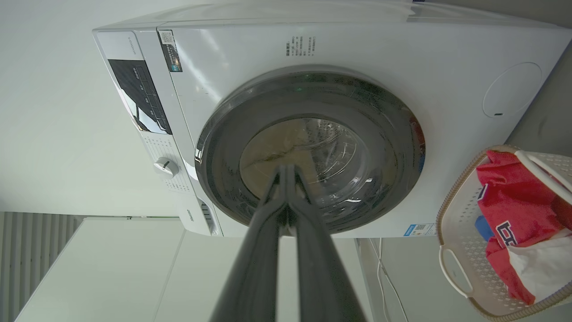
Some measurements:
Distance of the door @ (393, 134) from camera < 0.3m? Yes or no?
No.
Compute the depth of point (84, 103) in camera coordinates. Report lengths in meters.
Roughly 1.076m.
